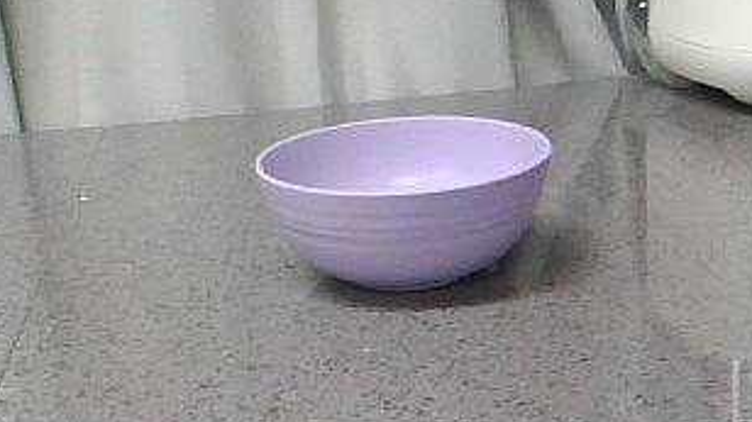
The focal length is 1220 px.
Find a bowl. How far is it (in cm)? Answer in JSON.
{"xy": [399, 203], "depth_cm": 49.9}
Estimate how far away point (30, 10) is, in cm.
92.3
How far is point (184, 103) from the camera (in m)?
0.948
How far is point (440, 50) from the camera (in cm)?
94.6
